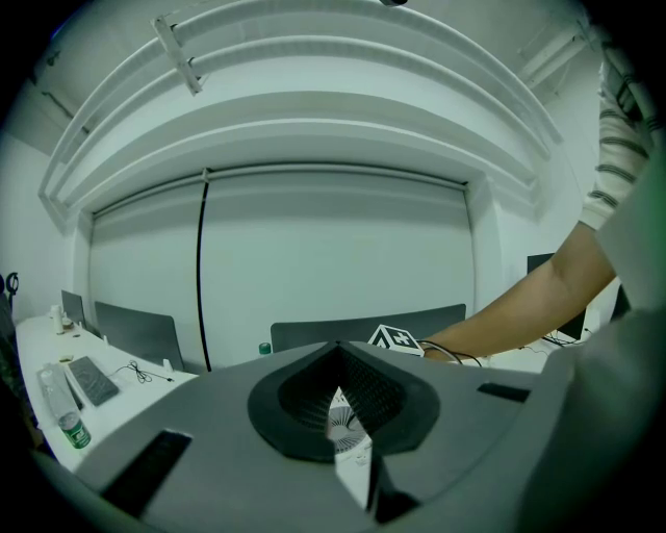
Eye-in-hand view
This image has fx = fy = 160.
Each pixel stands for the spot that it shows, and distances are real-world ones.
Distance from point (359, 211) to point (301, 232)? 0.33 m
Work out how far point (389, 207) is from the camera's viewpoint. 0.84 m
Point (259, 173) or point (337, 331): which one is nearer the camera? Point (337, 331)
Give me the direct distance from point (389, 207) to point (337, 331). 0.72 m
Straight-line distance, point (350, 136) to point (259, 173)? 0.53 m
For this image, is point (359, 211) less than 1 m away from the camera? Yes
